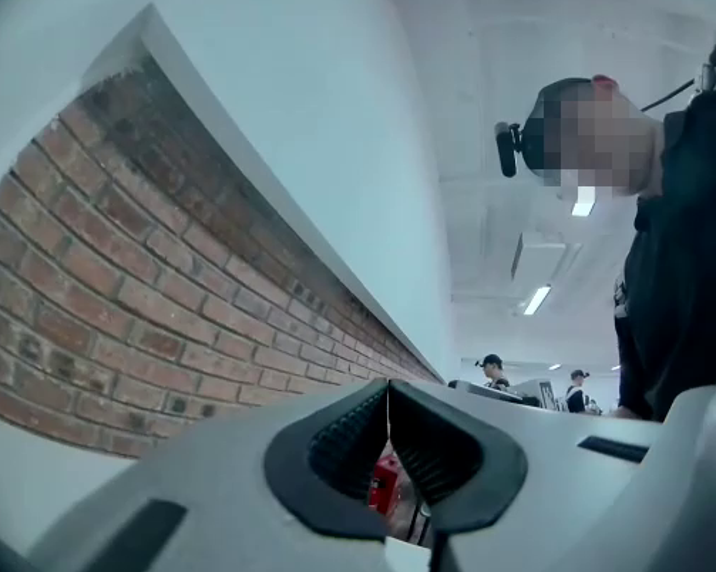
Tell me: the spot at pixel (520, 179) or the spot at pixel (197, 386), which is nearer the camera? The spot at pixel (197, 386)
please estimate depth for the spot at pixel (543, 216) Around 1.95 m
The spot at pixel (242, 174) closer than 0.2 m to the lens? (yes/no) No
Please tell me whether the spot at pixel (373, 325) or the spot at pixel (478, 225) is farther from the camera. The spot at pixel (478, 225)
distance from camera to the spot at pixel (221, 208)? Around 0.47 m
